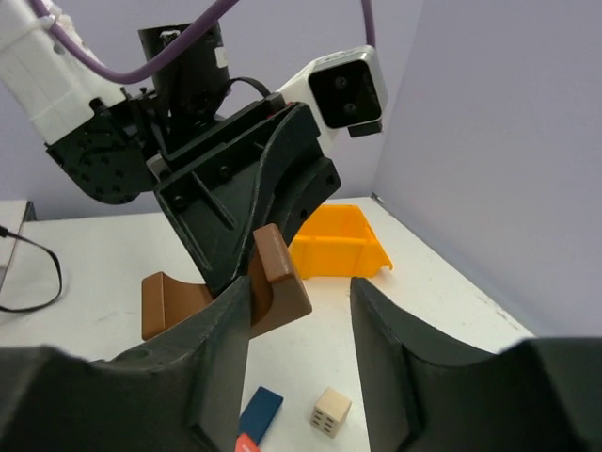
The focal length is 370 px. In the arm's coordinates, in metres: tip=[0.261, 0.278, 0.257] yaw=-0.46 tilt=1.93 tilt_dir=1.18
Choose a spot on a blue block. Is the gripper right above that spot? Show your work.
Blue block: at (260, 411)
Going straight down, the gripper lands: below the image
Gap right in the image: about -0.001 m
Gap up in the image: about 0.115 m
Image right, in the arm's axes = (cos(yaw), sin(yaw)) = (cos(-0.46), sin(-0.46)) = (0.896, -0.444)
Image up, in the arm's axes = (-sin(yaw), cos(yaw)) = (0.444, 0.896)
Move = gap right * image right + gap up * image up = -0.001 * (0.896, -0.444) + 0.115 * (0.444, 0.896) = (0.050, 0.103) m
Target = tip + move = (0.261, 0.278) + (0.050, 0.103) = (0.311, 0.381) m
Length of the move = sqrt(0.050^2 + 0.103^2) = 0.114 m
Lined up (within 0.02 m)? 0.114 >= 0.02, so no
